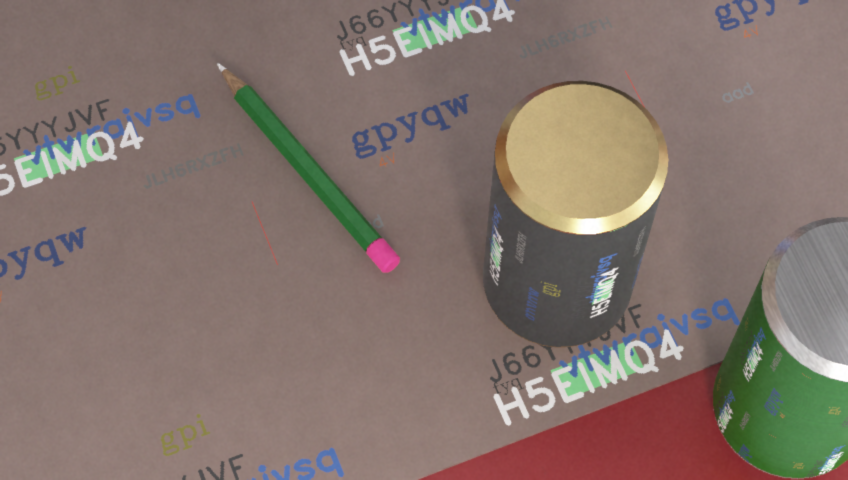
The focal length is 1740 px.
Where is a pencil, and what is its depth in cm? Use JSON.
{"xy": [312, 173], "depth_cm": 78.1}
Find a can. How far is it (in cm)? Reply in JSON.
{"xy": [571, 211], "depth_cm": 64.9}
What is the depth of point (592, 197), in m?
0.65
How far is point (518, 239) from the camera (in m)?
0.68
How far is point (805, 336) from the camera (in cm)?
62.8
